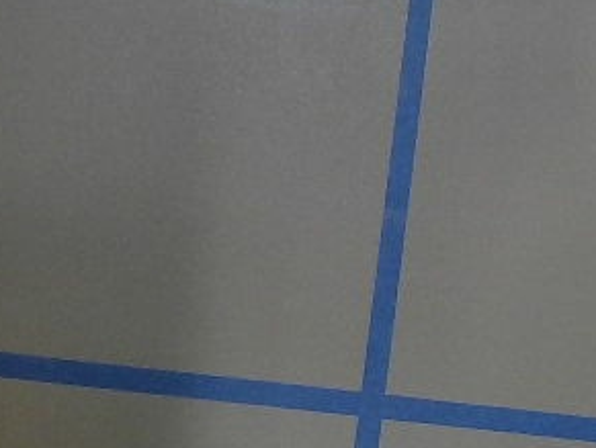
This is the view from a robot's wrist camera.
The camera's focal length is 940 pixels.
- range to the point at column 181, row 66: 15.6 inches
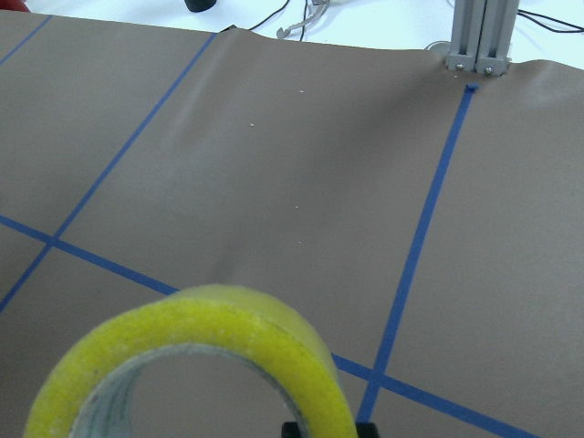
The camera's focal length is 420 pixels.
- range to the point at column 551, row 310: 13.6 inches
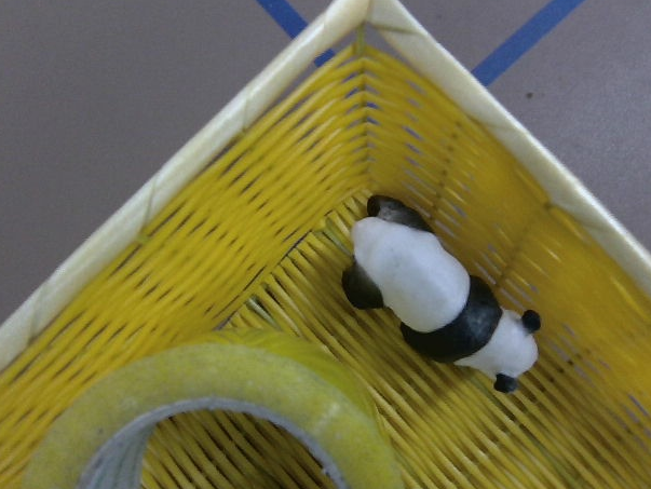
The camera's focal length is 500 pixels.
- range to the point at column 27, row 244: 8.8 inches
